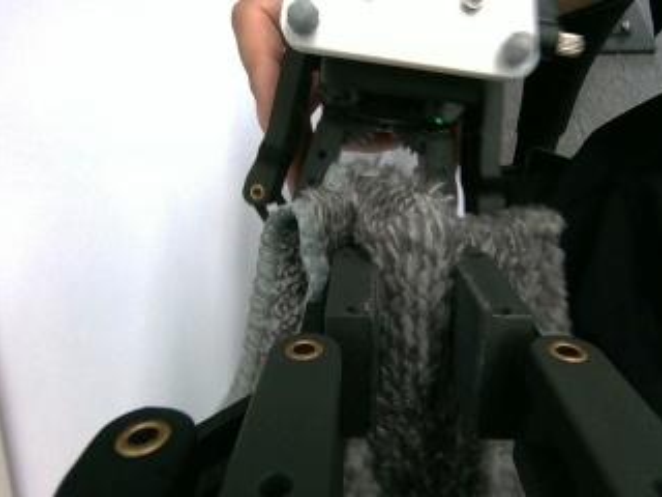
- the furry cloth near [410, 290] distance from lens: 9.1 centimeters
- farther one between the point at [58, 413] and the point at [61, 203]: the point at [61, 203]
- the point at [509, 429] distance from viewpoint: 7.7 centimeters
